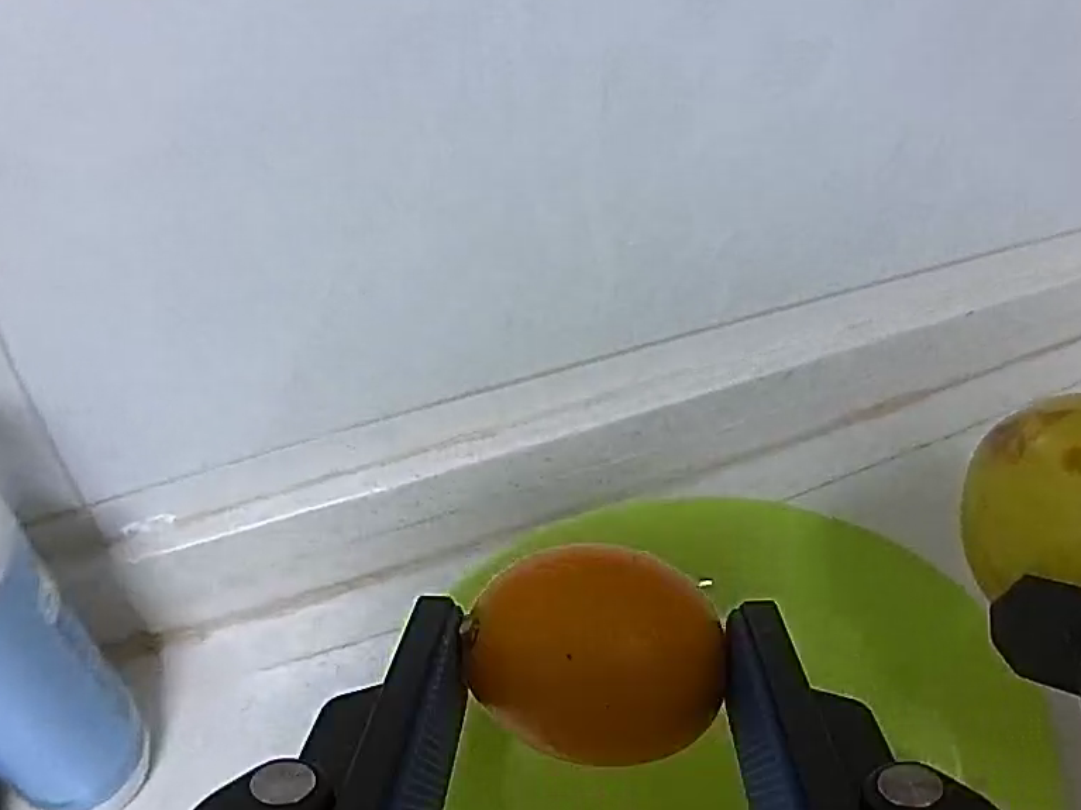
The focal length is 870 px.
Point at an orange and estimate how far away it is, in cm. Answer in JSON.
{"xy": [592, 651], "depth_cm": 10.5}
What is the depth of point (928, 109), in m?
0.325
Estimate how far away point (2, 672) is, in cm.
19.0
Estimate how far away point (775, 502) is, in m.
0.326
